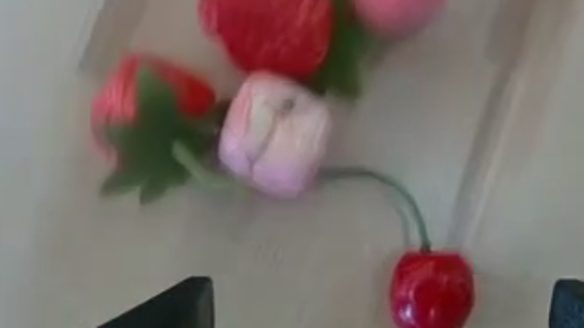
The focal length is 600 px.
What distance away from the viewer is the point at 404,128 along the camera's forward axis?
0.571 ft

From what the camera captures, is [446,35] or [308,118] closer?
[308,118]

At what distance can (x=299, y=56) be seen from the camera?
6.10 inches

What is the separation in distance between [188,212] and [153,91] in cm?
4.0

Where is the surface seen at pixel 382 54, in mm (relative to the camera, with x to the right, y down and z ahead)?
(27, -32, 176)

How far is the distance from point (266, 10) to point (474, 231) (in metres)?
0.085

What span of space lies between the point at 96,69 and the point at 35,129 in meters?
0.025

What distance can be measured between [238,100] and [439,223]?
0.067 meters

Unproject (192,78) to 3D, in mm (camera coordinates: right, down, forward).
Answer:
(-25, -22, 155)

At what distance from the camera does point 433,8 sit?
16.3cm

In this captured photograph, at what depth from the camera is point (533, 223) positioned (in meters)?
0.170

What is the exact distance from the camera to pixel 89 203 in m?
0.174

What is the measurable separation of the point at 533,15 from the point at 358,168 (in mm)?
70

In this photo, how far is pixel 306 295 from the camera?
0.169 metres

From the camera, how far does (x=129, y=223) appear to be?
0.567 ft

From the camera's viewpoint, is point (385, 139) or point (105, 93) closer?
point (105, 93)

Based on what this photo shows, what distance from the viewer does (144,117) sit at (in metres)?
0.148

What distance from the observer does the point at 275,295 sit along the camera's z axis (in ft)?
0.556

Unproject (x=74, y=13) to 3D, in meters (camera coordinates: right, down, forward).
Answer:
(-0.063, -0.043, 0.181)

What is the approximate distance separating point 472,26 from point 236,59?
0.237 feet

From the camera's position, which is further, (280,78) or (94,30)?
(94,30)
